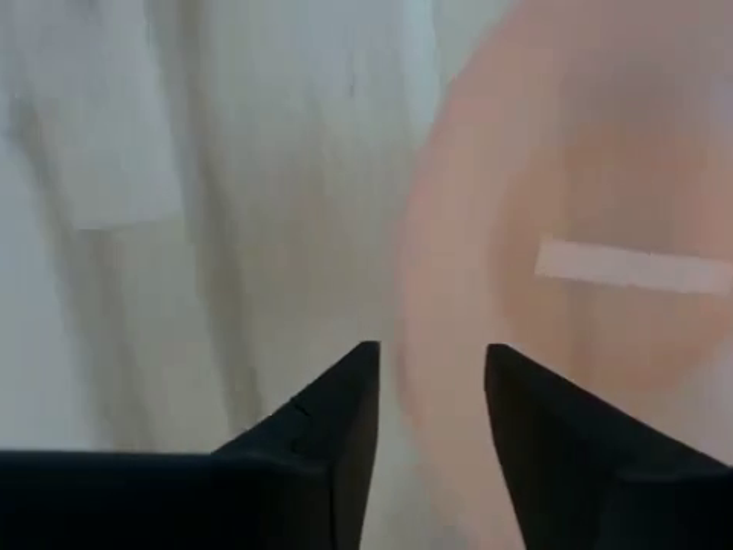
**Question:** Let me know how far beyond pixel x=336, y=440 pixel x=87, y=231 sits along the viewing direction. Use millimetres. Return JSON.
**Answer:** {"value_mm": 116}

**Question:** Estimate the true distance between pixel x=332, y=72 and pixel x=115, y=38. Use millimetres. Return JSON.
**Answer:** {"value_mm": 79}

**Question:** Find the depth of pixel x=115, y=38. Use millimetres. Return JSON.
**Answer:** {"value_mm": 181}

**Question:** From where this photo was taken, how far away is pixel x=121, y=71 (millimetres)? Return JSON.
**Answer:** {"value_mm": 180}

**Question:** Would you say pixel x=332, y=72 lies more than 340 mm from where the camera is? Return JSON.
**Answer:** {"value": false}

**Question:** How far into the scene is pixel x=170, y=327, counting from the camera (millimetres)? Return JSON.
**Answer:** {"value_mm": 183}

